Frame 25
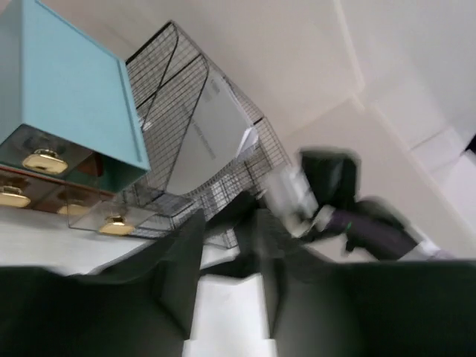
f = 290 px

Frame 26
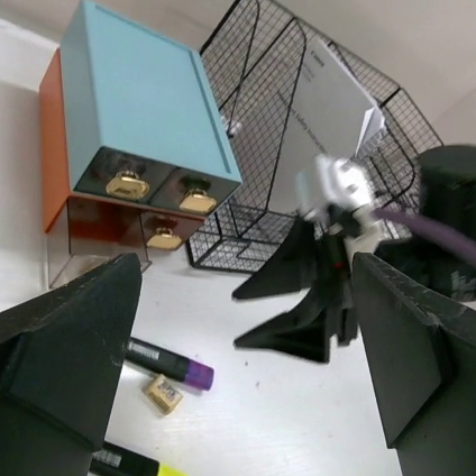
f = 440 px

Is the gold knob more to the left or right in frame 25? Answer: left
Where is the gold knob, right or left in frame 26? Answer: left
